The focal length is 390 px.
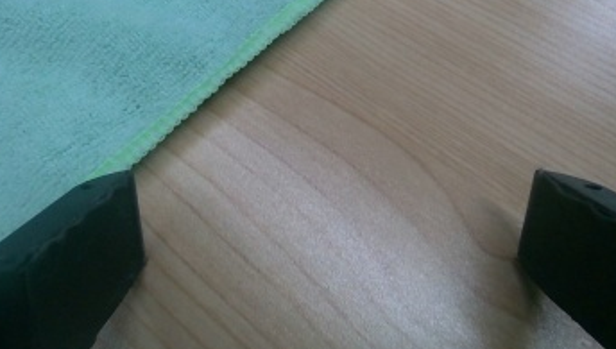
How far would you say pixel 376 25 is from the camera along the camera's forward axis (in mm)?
131

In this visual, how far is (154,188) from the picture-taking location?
0.344 feet

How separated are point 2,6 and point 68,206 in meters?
0.085

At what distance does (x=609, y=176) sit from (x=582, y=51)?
0.045 m

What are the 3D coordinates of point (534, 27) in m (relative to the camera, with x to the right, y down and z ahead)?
(0.076, -0.050, 0.132)

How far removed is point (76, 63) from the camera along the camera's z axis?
10.1 centimetres

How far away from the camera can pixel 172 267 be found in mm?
97

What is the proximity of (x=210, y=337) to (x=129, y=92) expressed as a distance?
0.066m

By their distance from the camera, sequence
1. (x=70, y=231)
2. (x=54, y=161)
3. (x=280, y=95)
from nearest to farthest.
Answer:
(x=70, y=231)
(x=54, y=161)
(x=280, y=95)

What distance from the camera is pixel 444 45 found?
0.418ft

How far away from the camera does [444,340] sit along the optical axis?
3.62 inches

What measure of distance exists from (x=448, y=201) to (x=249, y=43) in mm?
77

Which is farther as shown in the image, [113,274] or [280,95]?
[280,95]

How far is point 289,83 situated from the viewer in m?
0.120

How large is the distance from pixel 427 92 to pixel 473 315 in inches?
2.53

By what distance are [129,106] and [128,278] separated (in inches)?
1.93

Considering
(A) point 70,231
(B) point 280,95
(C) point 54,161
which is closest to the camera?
(A) point 70,231

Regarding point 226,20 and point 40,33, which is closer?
point 40,33

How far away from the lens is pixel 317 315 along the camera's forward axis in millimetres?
93

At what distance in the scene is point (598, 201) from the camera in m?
0.069

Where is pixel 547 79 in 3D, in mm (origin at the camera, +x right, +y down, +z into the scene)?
(75, -30, 123)

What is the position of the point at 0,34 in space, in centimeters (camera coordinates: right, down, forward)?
(-8.7, -4.0, 10.5)
